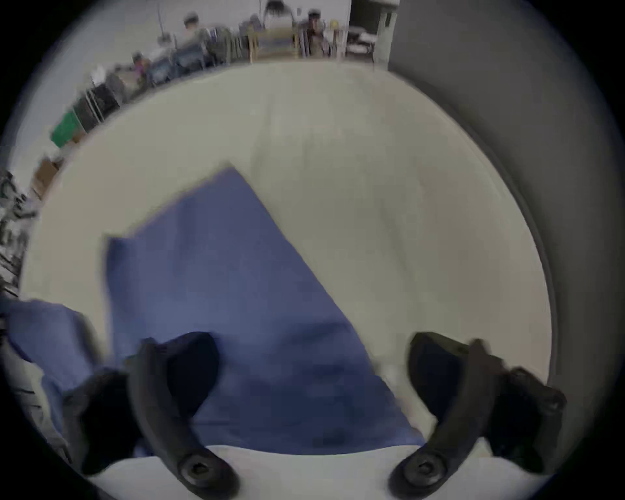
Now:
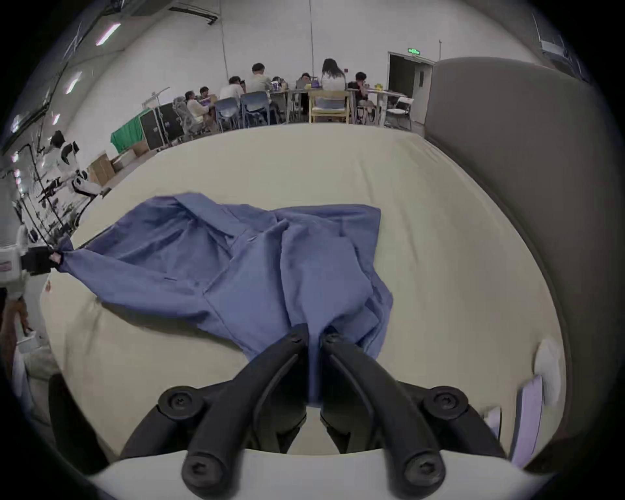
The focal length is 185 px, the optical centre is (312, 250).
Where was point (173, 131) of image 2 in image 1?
[107, 106]
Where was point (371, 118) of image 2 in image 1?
[327, 56]
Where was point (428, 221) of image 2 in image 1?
[392, 264]
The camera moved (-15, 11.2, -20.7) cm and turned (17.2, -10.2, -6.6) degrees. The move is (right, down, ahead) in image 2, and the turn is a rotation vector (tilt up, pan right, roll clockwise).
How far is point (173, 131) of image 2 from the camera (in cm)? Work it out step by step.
Match in image 1: (107, 106)
Lens distortion: too large to triangulate
Depth: about 345.3 cm
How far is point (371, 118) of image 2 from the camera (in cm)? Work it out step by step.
Match in image 1: (327, 56)
Lens distortion: too large to triangulate
Depth: about 306.7 cm
